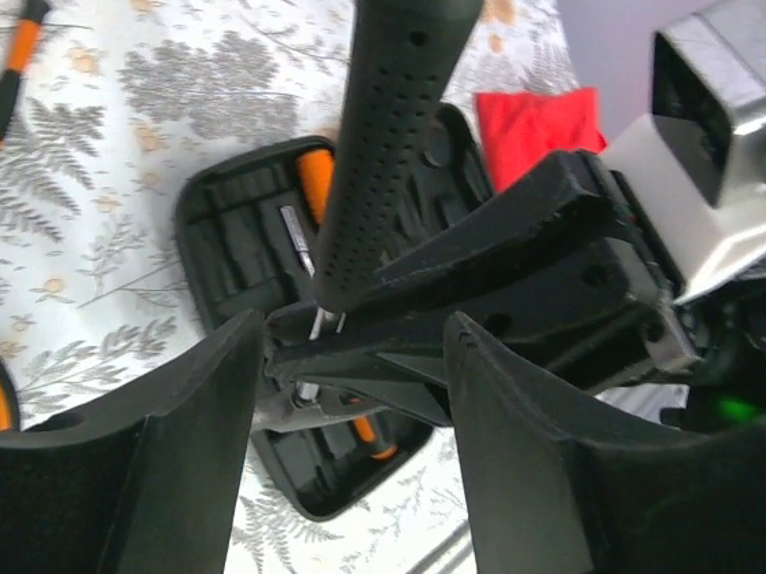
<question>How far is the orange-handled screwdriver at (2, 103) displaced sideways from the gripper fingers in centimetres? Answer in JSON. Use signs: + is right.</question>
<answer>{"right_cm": -19.8}</answer>
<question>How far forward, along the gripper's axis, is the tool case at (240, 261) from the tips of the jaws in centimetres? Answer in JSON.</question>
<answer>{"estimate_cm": 13.9}</answer>
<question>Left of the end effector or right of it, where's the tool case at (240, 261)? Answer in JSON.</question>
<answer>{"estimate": "left"}</answer>
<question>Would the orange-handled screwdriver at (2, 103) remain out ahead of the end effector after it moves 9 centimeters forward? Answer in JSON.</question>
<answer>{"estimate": true}</answer>
